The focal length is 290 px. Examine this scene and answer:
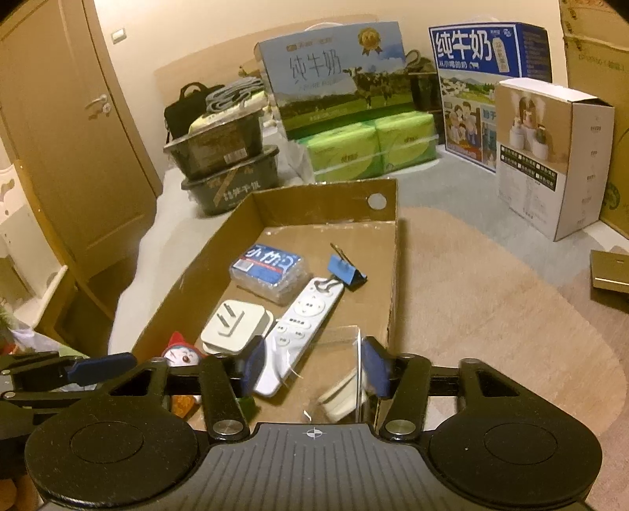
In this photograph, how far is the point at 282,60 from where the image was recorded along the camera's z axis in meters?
0.409

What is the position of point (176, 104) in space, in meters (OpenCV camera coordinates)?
(-0.700, -0.854, 1.208)

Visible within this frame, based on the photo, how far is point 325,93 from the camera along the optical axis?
0.462 meters

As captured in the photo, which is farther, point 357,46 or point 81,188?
point 81,188

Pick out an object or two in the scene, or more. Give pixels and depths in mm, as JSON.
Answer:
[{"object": "white cap", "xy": [341, 397], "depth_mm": 170}, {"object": "rug", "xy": [491, 294], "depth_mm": 260}]

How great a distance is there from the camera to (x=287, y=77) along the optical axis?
43.1cm

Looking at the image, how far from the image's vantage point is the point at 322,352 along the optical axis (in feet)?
0.855

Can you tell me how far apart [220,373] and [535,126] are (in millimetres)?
392

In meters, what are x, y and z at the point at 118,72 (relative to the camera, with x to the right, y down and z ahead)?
(-1.068, -1.095, 1.065)

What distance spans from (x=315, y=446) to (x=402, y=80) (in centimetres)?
61.5

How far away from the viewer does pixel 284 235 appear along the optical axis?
42.8 centimetres

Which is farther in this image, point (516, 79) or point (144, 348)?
point (516, 79)

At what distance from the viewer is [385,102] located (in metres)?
0.495

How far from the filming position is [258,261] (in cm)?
33.6

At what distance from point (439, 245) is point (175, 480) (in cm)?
35.3

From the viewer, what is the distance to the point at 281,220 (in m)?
0.440

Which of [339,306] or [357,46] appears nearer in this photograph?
[339,306]

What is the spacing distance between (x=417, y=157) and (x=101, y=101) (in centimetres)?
168.0
